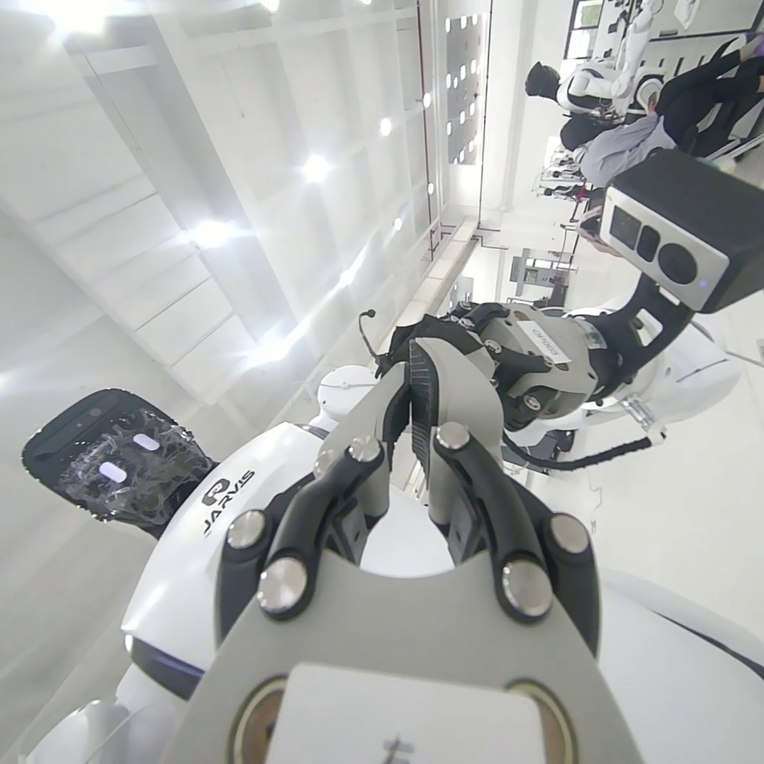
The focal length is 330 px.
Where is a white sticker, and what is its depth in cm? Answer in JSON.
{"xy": [553, 354], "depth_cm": 18.3}
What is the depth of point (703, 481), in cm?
165.3
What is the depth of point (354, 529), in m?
0.080
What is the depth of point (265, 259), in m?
3.655
